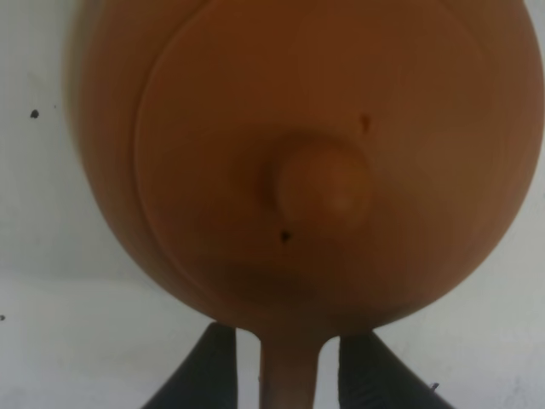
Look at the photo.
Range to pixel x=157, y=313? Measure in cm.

17.3

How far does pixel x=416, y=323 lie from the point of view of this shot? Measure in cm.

18.3

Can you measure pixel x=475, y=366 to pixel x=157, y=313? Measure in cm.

11.5

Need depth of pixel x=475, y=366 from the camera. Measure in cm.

19.0

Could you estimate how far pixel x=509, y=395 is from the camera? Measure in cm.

19.4

